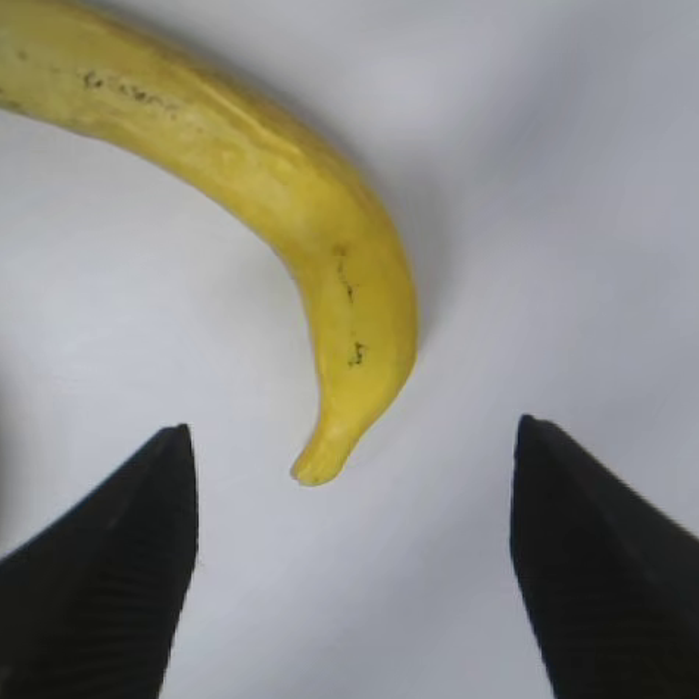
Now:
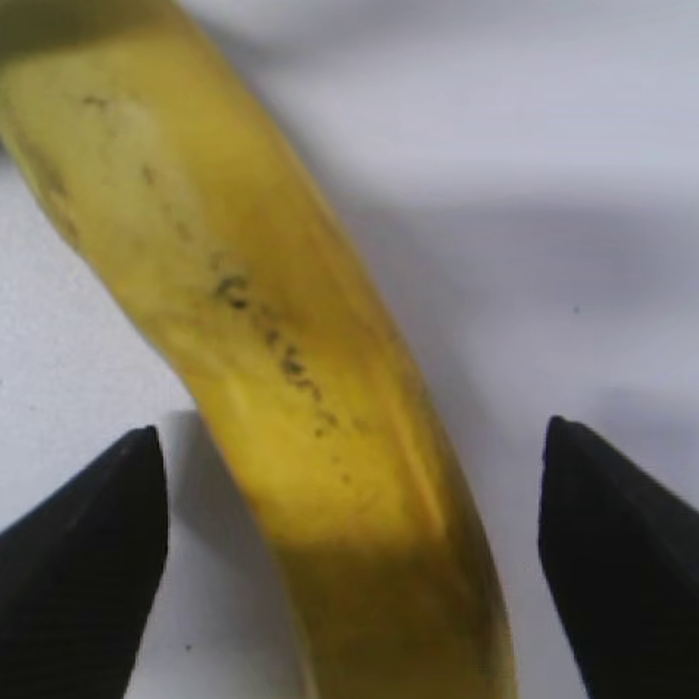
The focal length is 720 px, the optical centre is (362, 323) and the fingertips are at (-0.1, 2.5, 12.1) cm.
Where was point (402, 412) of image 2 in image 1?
[204, 84]
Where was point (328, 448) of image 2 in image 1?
[182, 120]
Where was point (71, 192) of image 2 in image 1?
[0, 87]
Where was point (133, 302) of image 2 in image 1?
[59, 118]
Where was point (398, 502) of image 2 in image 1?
[230, 124]
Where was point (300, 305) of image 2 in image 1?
[123, 65]
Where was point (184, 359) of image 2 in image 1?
[97, 126]
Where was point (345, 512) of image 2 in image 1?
[210, 145]
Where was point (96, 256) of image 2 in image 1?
[31, 109]
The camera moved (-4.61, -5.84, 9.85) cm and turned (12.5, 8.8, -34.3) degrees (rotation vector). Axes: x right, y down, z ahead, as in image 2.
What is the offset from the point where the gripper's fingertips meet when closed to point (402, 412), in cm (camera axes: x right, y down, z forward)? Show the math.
In image 1: (204, 84)
Lens distortion: small
With the camera's turn undone = (204, 84) rotated by (-12.5, -8.8, 34.3) degrees = (218, 159)
Parallax in y = 159 − 412 = -253 px
Pixels from centre = 159 − 323 = -164 px
Depth = (focal length × move down − pixels from centre × move ahead) ÷ parallax = (720 × (-5.84) − (-164) × 9.85) ÷ (-253) = (-4204.8 − (-1615.4)) ÷ (-253) = -2589.4 ÷ (-253) = 10.2 cm
Right of the camera = (x − centre x) × depth ÷ focal length = (402 − 362) × 10.2 ÷ 720 = 0.6 cm
Down from the camera = (y − centre y) × depth ÷ focal length = (412 − 323) × 10.2 ÷ 720 = 1.3 cm
Offset = (right, down, depth) − fingertips = (0.6, 1.3, 10.2) − (-0.1, 2.5, 12.1) = (0.7, -1.2, -1.9) cm
Between the fingers? no
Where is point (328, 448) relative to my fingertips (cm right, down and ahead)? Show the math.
In image 1: (182, 120)
Lens distortion: small
With the camera's turn undone = (182, 120) rotated by (-12.5, -8.8, 34.3) degrees = (180, 173)
Parallax in y = 173 − 448 = -275 px
Pixels from centre = 173 − 323 = -150 px
Depth = (focal length × move down − pixels from centre × move ahead) ÷ parallax = (720 × (-5.84) − (-150) × 9.85) ÷ (-275) = (-4204.8 − (-1477.5)) ÷ (-275) = -2727.3 ÷ (-275) = 9.9 cm
Right of the camera = (x − centre x) × depth ÷ focal length = (328 − 362) × 9.9 ÷ 720 = -0.5 cm
Down from the camera = (y − centre y) × depth ÷ focal length = (448 − 323) × 9.9 ÷ 720 = 1.7 cm
Offset = (right, down, depth) − fingertips = (-0.5, 1.7, 9.9) − (-0.1, 2.5, 12.1) = (-0.4, -0.8, -2.2) cm
Between the fingers? maybe
